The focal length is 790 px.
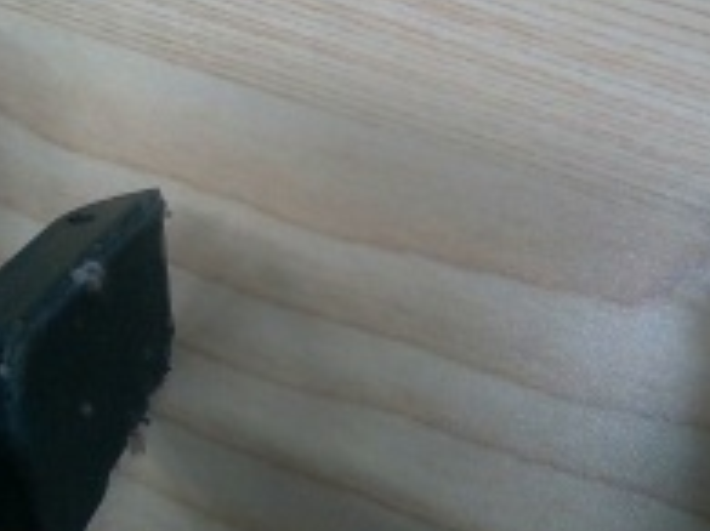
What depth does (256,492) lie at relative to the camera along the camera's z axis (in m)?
0.10

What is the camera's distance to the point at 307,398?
10.3cm

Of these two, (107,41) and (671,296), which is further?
(107,41)

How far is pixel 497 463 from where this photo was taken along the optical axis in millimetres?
98

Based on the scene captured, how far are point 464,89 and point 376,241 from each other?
29 mm

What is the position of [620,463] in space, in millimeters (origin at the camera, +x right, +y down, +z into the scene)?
(33, 24, 97)

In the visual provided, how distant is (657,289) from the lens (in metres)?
0.11

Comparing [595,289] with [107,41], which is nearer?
[595,289]

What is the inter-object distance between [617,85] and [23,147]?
0.298 feet

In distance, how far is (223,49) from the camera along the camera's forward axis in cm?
12.5

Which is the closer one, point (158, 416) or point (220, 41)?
point (158, 416)

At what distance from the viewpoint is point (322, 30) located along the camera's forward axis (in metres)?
0.13

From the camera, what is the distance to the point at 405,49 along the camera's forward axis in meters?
0.12

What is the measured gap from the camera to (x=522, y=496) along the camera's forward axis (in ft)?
0.32

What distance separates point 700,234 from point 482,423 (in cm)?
4.1

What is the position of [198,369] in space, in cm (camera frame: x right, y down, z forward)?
(-2.0, 1.3, 10.5)

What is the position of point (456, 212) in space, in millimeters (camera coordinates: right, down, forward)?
(15, -8, 112)

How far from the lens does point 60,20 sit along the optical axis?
0.424 feet

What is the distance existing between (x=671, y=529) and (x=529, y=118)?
0.195ft

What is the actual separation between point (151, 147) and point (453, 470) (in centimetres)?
6.4

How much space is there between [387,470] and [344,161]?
4.4 cm
